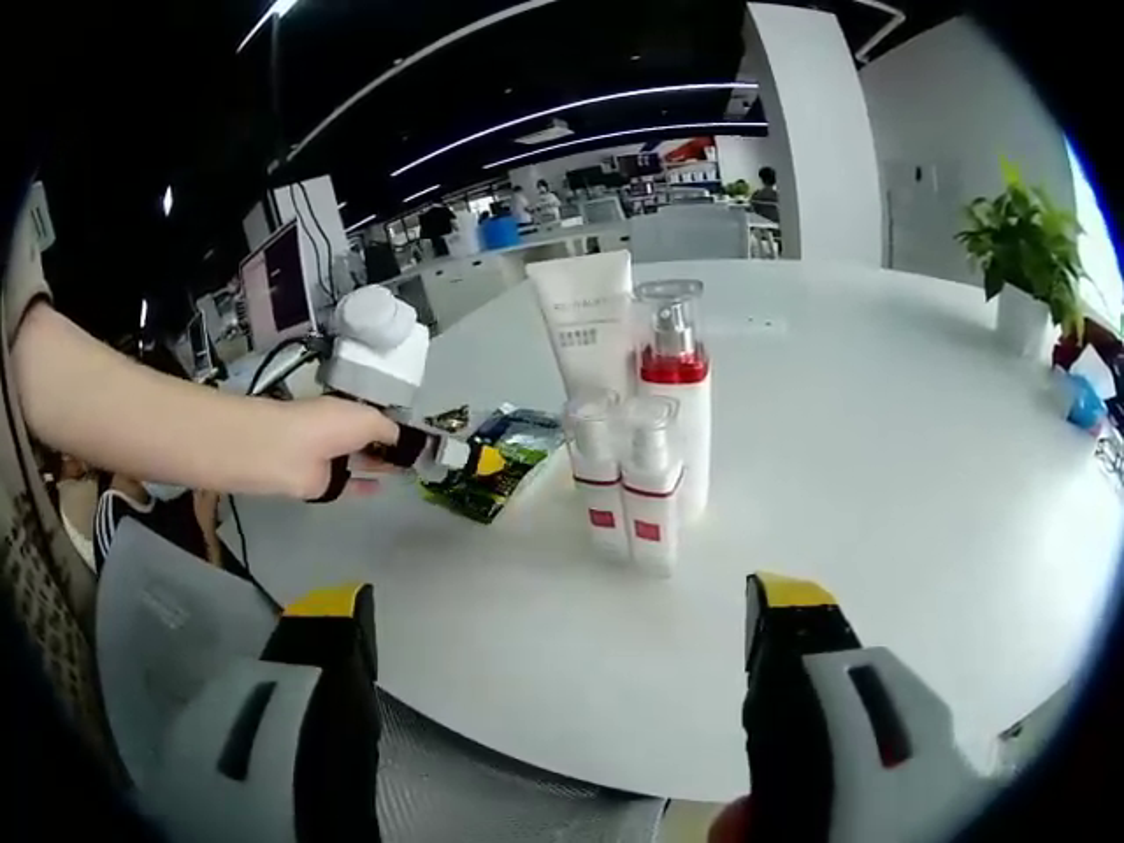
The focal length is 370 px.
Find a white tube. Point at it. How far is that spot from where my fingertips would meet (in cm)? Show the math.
Where the fingertips would meet: at (589, 570), depth ≈ 12.8 cm
White tube: at (583, 322), depth ≈ 20.3 cm
Ahead = object depth − fingertip depth = 20.3 − 12.8 = 7.5 cm
Right of the fingertips ≈ 0.3 cm
Down from the fingertips ≈ -11.0 cm
Straight-line distance = √(ahead² + right² + down²) = √(7.5² + 0.3² + (-11.0)²) = 13.3 cm
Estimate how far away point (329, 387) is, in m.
0.20
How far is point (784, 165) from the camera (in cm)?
175.4
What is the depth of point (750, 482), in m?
0.26
